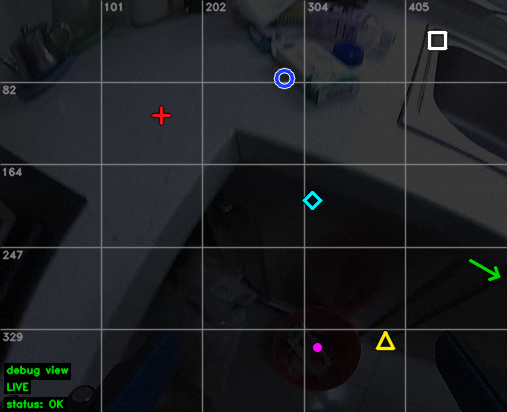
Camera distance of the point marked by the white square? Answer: It's about 46cm away.
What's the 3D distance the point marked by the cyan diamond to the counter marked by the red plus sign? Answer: Somewhere around 22cm.
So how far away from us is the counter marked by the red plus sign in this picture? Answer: Approximately 35cm.
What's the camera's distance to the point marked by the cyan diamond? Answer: The depth is 40cm.
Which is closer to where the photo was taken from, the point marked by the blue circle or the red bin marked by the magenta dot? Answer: The point marked by the blue circle is nearer.
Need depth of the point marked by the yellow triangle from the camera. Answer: It's 85cm away.
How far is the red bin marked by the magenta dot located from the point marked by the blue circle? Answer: About 73cm apart.
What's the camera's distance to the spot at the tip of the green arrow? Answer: Close to 32cm.
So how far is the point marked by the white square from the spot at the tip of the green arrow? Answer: approx 47cm
